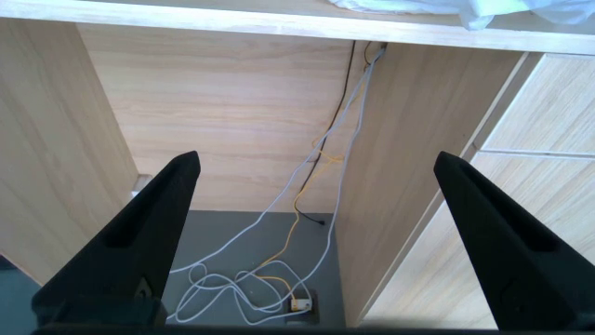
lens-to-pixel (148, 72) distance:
83.7 centimetres
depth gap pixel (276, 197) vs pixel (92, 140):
37.0 centimetres
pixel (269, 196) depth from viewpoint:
120.2 centimetres
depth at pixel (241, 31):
27.7 centimetres
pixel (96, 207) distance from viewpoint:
87.6 centimetres
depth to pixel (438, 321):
85.1 centimetres
